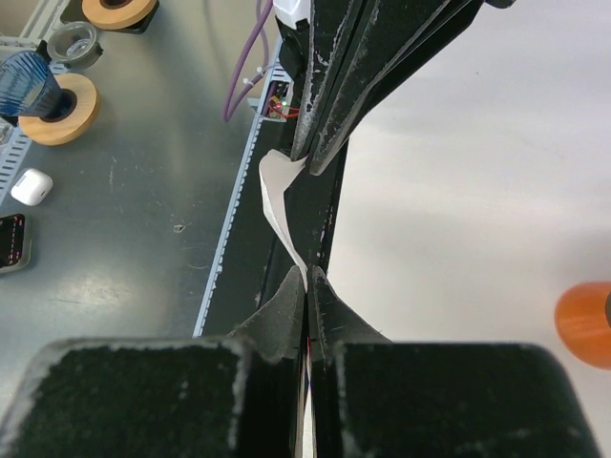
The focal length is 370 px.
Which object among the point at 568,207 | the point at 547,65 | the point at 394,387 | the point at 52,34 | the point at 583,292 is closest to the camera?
the point at 394,387

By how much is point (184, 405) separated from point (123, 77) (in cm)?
67.0

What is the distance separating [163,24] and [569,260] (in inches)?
27.00

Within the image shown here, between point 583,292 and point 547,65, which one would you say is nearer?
point 583,292

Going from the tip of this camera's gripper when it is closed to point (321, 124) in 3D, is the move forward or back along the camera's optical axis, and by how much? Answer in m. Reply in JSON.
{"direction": "back", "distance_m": 0.026}

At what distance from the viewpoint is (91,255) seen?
0.484 m

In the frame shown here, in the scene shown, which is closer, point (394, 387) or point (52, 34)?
point (394, 387)

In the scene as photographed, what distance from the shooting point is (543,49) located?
526 mm

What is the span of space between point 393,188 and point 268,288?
0.659 ft

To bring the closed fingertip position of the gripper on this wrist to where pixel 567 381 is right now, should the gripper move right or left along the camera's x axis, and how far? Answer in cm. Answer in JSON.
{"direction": "right", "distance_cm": 2.4}

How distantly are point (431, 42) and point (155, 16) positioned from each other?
0.652m

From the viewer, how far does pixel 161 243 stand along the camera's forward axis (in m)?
0.479

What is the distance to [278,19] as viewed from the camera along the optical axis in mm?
413

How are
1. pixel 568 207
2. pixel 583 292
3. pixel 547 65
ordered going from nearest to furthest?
pixel 583 292, pixel 568 207, pixel 547 65

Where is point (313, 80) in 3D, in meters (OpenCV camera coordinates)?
(0.001, -0.046, 0.113)

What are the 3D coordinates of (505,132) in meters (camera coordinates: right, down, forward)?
(0.258, -0.131, 0.488)

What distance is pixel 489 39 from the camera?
54.1 cm

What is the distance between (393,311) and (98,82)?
0.561m

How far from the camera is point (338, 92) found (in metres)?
0.111

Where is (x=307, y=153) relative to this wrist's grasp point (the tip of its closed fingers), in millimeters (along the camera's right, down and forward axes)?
(1, -45, -16)

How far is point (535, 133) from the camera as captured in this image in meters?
0.483

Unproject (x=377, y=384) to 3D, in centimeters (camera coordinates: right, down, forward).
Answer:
(0.6, 1.3, 3.1)

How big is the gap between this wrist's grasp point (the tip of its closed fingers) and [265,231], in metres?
0.326

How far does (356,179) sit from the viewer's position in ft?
1.596

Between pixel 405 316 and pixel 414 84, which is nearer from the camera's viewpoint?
pixel 405 316

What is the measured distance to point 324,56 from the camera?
10.6 cm

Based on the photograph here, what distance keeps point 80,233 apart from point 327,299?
50.0cm
